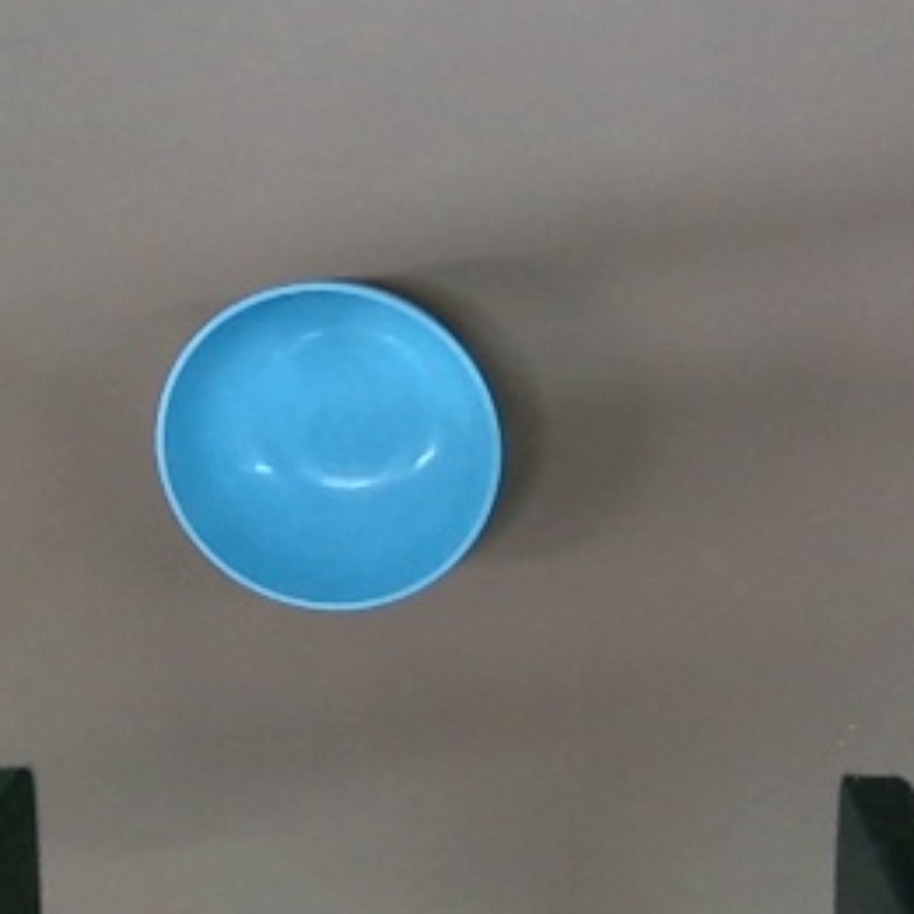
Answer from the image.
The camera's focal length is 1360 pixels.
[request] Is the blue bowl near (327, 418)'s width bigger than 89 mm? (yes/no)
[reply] yes
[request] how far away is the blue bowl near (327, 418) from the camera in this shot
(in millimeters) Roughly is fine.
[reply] 573
